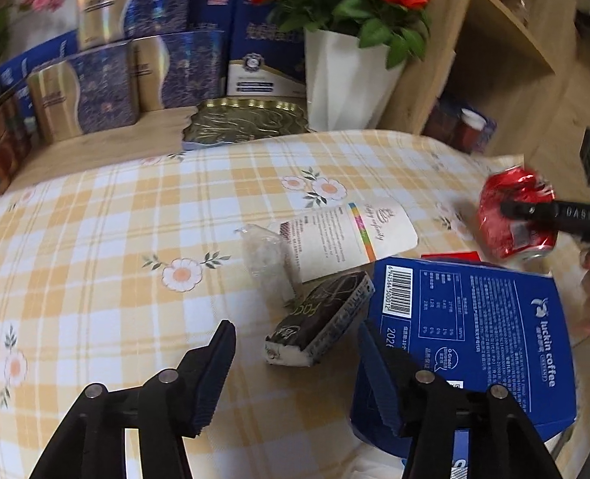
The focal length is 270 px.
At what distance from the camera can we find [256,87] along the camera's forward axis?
52.2 centimetres

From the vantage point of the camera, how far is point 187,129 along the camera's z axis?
1.239 ft

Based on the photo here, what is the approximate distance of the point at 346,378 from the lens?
0.152 meters

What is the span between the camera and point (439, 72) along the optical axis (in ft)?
1.060

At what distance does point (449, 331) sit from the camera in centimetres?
12.9

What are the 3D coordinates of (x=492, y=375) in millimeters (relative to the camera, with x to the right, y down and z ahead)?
(108, 72, 102)

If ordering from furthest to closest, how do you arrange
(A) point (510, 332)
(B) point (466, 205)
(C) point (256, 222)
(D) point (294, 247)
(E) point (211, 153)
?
(B) point (466, 205) → (E) point (211, 153) → (C) point (256, 222) → (D) point (294, 247) → (A) point (510, 332)

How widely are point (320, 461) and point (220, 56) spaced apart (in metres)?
0.582

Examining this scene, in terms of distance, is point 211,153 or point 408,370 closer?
point 408,370

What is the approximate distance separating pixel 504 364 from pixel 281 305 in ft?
0.492

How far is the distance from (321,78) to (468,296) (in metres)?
0.363

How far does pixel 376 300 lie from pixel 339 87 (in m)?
0.332

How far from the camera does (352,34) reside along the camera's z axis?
0.935 feet

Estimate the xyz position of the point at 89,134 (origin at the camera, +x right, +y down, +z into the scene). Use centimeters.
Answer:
(-38.3, -20.4, 36.8)

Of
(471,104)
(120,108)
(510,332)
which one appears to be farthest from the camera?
(471,104)

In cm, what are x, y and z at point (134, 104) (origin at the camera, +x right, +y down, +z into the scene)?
(-29.5, -25.4, 38.7)

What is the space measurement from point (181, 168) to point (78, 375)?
0.225 m

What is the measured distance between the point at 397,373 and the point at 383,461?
103mm

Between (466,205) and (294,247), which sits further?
(466,205)

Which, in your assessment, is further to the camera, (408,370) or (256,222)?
(256,222)

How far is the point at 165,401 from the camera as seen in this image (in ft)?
0.190

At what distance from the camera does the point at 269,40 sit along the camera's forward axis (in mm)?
446

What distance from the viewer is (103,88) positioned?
323 mm
